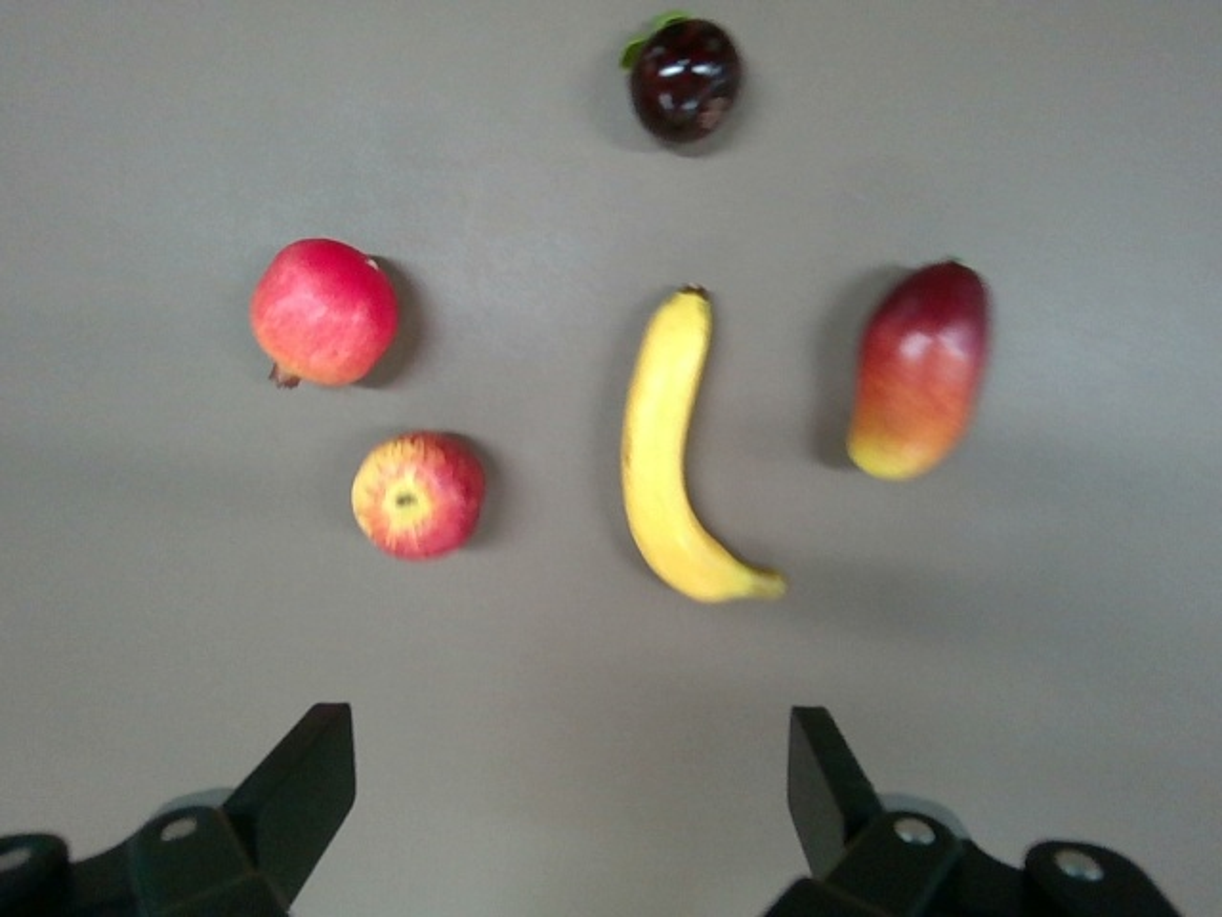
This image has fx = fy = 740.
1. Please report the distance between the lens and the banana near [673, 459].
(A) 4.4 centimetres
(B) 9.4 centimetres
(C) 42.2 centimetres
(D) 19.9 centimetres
(C)
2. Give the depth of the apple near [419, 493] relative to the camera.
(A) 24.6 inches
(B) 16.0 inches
(B)
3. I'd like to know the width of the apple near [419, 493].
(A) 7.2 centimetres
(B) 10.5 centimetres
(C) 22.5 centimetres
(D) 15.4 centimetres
(A)
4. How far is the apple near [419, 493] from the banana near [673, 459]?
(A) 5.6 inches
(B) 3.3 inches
(A)
